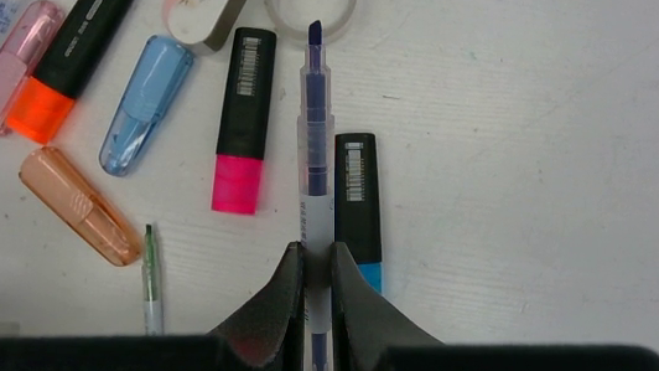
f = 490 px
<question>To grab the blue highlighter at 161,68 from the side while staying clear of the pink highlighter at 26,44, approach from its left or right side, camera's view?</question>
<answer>right</answer>
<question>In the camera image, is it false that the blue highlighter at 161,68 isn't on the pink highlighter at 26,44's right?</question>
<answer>yes</answer>
